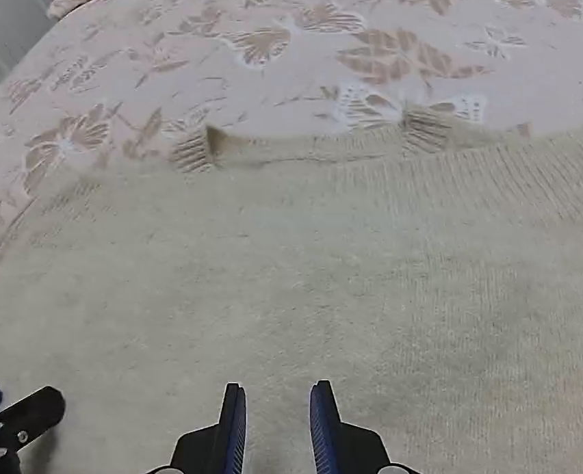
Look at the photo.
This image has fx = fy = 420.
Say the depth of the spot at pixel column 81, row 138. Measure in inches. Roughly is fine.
Approximately 16 in

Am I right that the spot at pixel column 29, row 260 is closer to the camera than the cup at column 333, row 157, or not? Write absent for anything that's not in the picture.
absent

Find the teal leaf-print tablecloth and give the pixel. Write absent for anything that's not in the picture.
absent

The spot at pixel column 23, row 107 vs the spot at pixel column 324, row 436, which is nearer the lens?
The spot at pixel column 324, row 436

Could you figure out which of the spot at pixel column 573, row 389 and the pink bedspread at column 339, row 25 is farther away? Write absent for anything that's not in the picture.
The pink bedspread at column 339, row 25

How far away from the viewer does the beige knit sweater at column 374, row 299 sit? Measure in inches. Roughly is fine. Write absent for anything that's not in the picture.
Approximately 7 in

